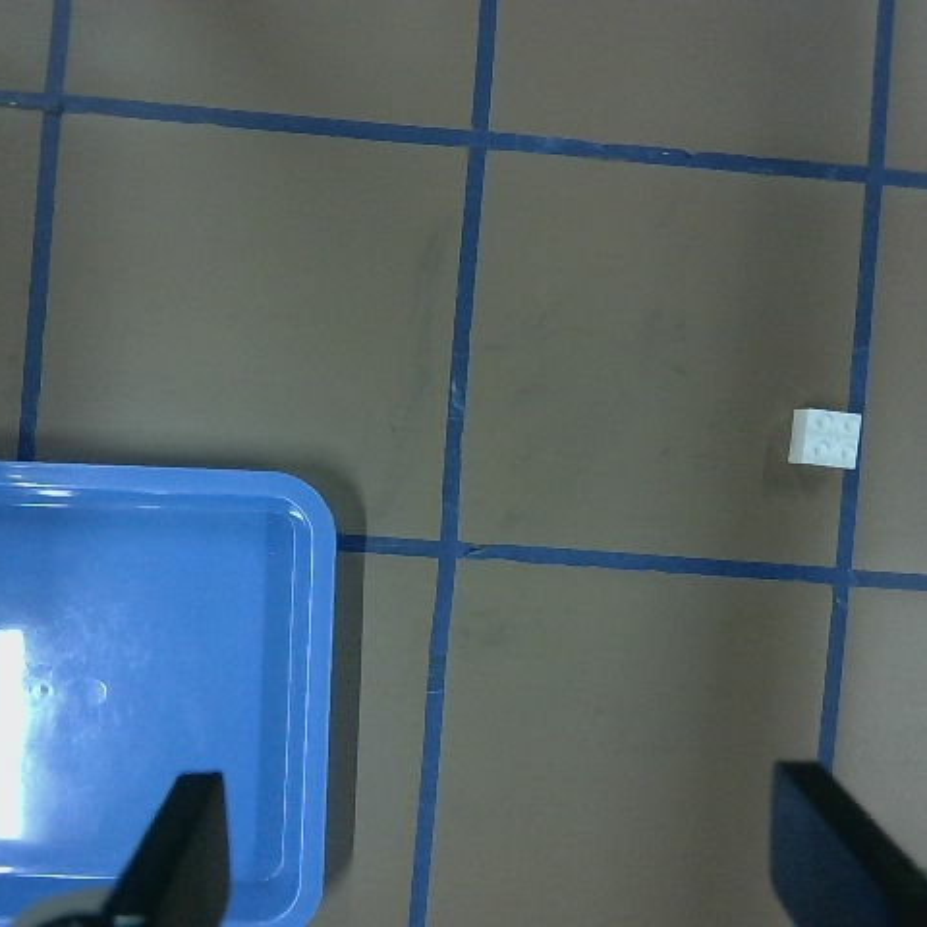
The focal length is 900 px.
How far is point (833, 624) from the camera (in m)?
0.537
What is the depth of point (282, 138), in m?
0.513
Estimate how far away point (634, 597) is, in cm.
53.1
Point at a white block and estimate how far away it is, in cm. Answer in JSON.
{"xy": [823, 435], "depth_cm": 52.4}
